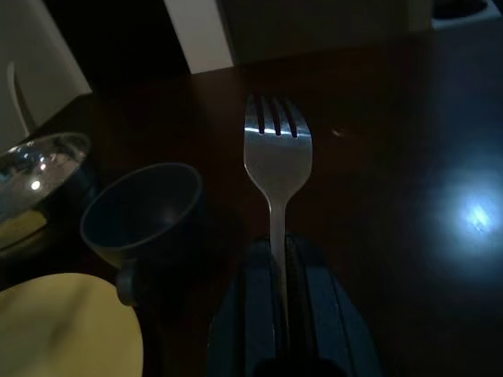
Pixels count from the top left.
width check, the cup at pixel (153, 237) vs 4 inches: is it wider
no
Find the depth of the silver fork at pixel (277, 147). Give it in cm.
about 12.7 centimetres
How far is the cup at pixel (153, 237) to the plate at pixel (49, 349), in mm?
about 105 millimetres
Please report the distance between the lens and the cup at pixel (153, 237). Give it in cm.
about 22.2 centimetres
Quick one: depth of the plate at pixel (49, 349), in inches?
about 9.4 inches
